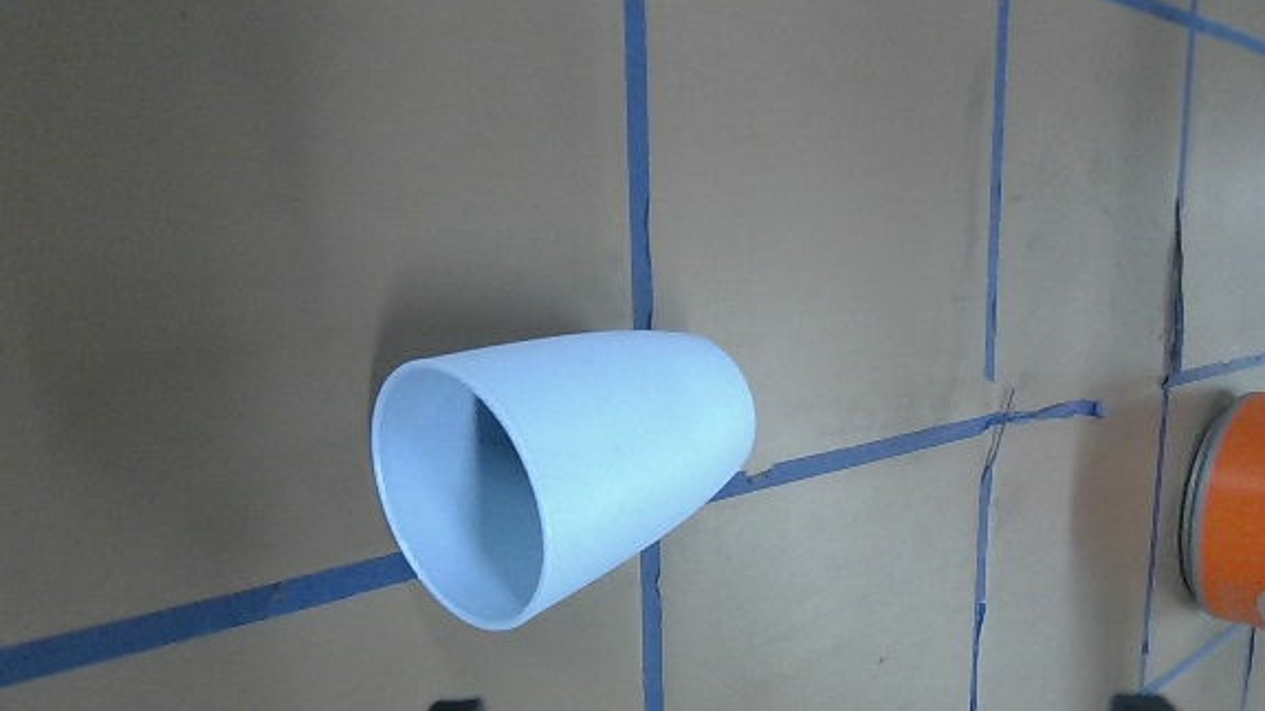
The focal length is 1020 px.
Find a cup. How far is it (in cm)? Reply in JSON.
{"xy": [535, 458], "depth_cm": 26.2}
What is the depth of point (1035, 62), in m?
0.561
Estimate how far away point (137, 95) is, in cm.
25.5
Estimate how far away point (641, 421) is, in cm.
29.5
